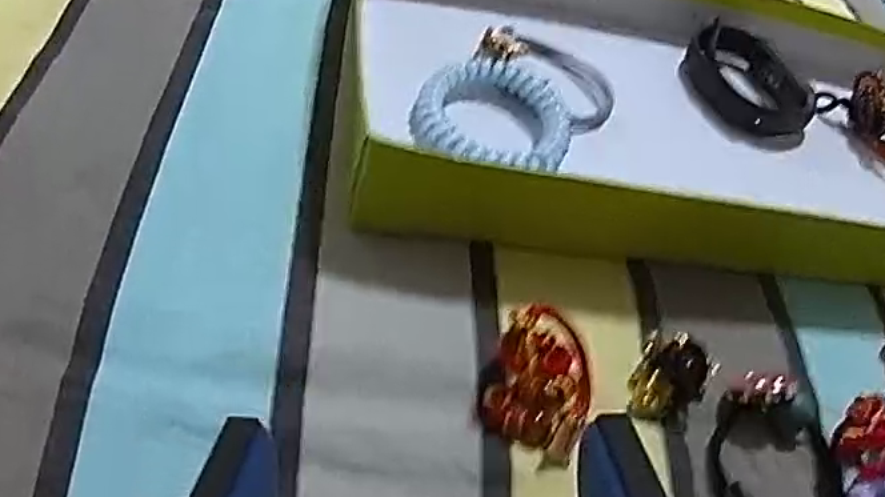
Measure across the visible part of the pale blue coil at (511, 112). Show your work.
Real span ≈ 5.4 cm
Edges: (416, 98), (571, 122)
Apparent span = √((571 − 416)² + (122 − 98)²) = 157 px
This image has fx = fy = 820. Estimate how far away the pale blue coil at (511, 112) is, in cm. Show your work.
Depth = focal length × real span / apparent span = 820 × 5.4 / 157 = 28.2 cm
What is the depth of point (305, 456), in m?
0.185
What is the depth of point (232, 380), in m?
0.194
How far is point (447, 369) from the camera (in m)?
0.211
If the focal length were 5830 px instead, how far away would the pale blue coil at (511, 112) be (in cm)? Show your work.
Depth = focal length × real span / apparent span = 5830 × 5.4 / 157 = 200.5 cm
